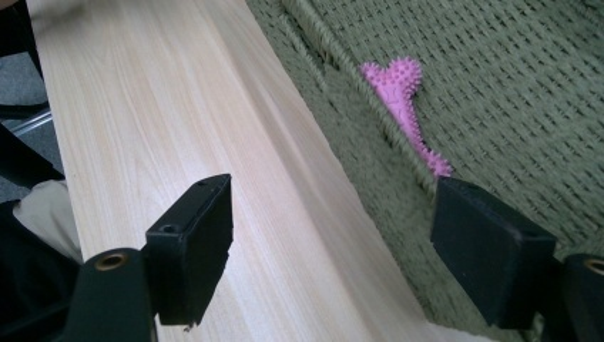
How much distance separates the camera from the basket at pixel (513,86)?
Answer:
roughly 25.9 cm
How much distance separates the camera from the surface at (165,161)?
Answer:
roughly 28.5 cm
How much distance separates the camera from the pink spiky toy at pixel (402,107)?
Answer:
roughly 23.7 cm
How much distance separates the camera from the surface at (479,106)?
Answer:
roughly 25.8 cm
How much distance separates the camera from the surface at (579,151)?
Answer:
roughly 23.2 cm
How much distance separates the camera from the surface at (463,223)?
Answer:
roughly 8.3 cm
